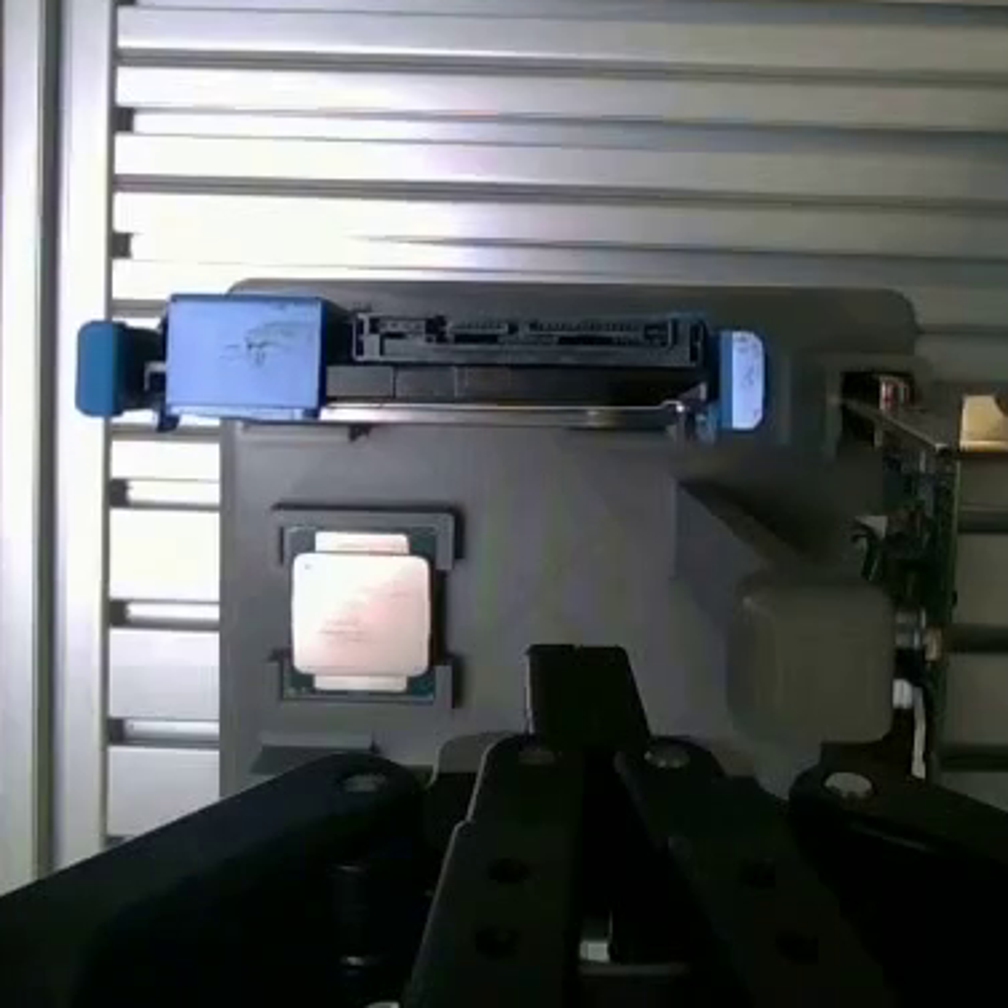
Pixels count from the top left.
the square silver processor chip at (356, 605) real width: 4.1 cm
